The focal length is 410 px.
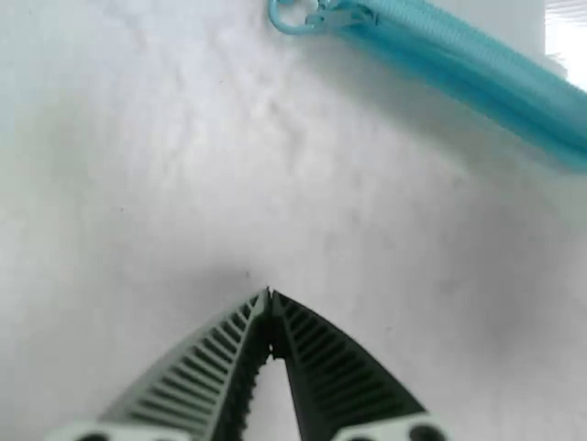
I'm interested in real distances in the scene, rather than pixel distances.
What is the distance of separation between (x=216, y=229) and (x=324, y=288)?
5.1cm

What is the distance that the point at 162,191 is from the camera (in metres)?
0.176

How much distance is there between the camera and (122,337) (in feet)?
0.557

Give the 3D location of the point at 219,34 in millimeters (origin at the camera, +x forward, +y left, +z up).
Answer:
(182, 32, 83)

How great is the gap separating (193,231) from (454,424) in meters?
0.126

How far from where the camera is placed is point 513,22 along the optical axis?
0.174 metres

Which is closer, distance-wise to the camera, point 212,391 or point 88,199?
point 212,391

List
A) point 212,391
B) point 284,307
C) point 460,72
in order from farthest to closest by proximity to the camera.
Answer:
point 460,72 → point 284,307 → point 212,391

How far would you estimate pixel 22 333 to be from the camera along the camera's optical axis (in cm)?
17.3

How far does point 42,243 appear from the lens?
176mm

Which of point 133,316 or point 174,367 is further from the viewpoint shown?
point 133,316

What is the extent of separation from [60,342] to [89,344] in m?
0.012

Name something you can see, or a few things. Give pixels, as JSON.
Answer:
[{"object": "turquoise zip pull ring", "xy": [289, 14]}]

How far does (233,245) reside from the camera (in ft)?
0.562

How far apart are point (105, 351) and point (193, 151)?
0.090 meters

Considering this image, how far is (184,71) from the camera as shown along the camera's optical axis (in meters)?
0.182

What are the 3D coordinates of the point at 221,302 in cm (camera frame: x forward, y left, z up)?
(16.8, 2.9, -3.2)

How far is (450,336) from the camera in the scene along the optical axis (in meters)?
0.161
